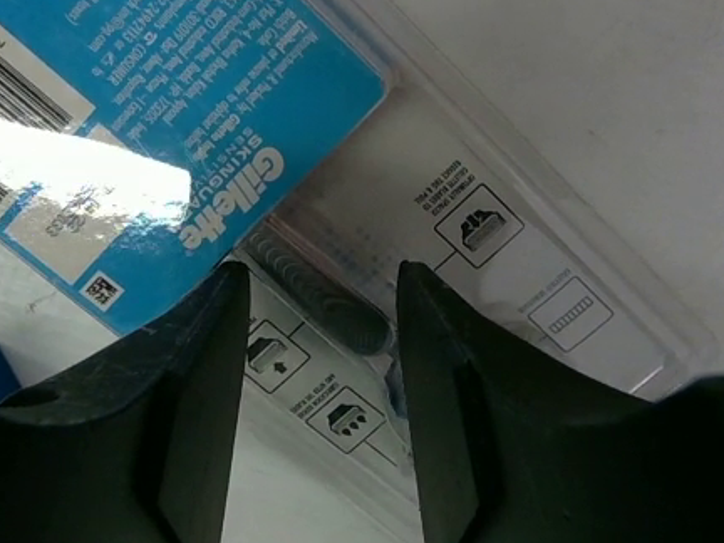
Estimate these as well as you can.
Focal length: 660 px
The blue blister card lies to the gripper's left.
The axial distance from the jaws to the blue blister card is 16 millimeters.
